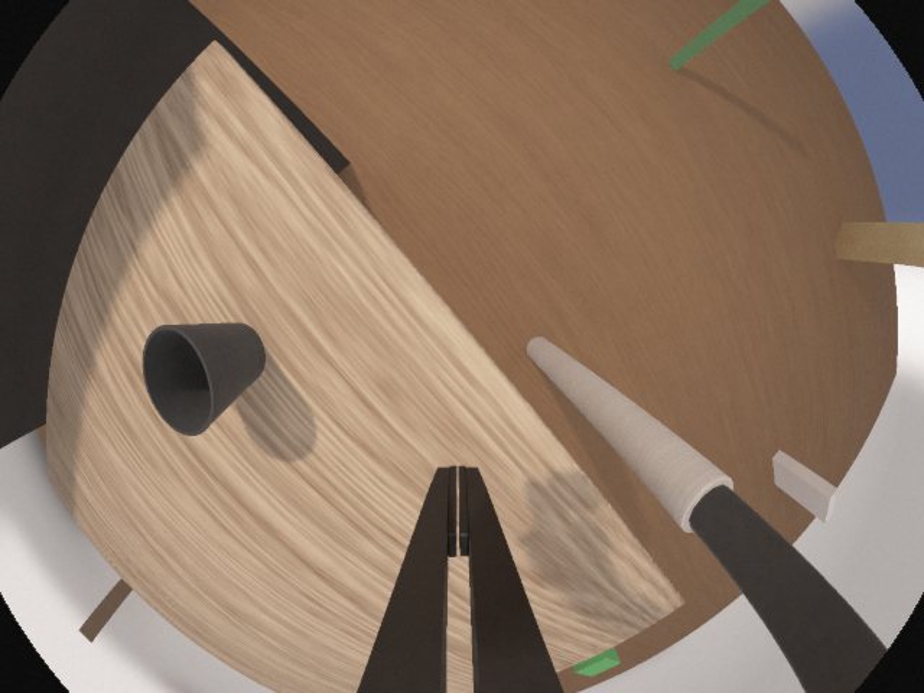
The fingertips would draw even with the cup after a forward move of 11cm.
The spot at pixel (283, 436) is located 25cm from the end effector's fingertips.
Of the spot at pixel (155, 254) and the spot at pixel (546, 488), the manipulator's fingertips sit nearer to the spot at pixel (546, 488).
Seen from the wrist camera, the cup is offset from the fingertips by 23cm to the left.
